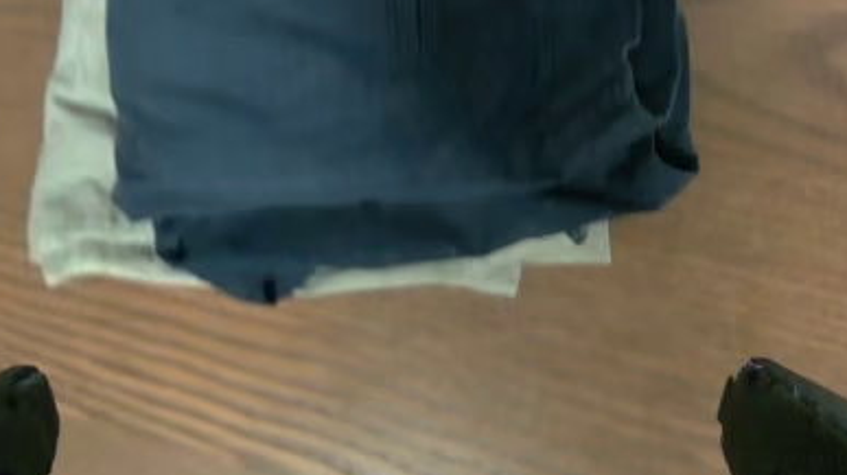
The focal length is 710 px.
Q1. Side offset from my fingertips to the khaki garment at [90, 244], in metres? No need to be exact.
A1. Probably 0.14 m to the left.

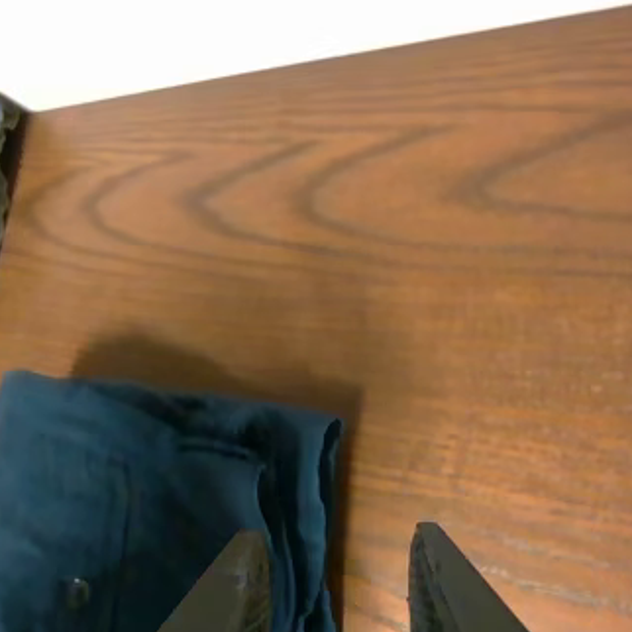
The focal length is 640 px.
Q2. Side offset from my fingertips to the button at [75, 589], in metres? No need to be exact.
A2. Probably 0.13 m to the left.

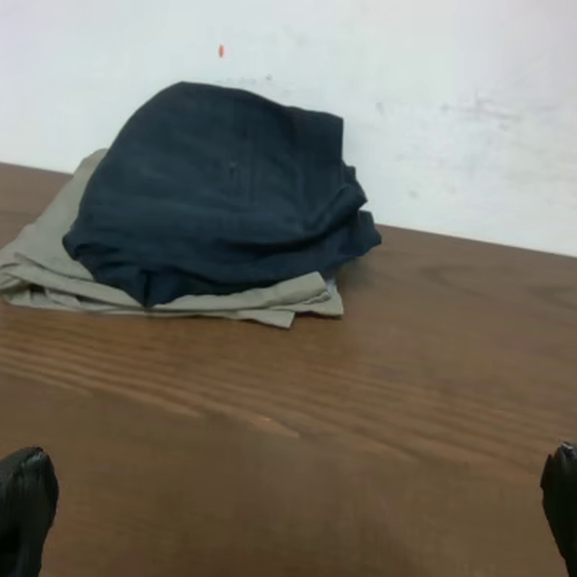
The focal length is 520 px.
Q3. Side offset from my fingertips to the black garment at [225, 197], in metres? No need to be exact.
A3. Probably 0.06 m to the left.

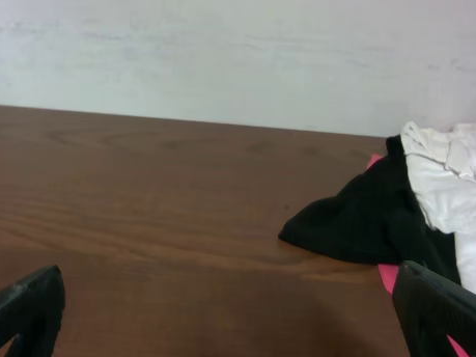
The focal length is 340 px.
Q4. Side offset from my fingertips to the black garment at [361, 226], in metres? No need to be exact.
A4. Probably 0.14 m to the right.

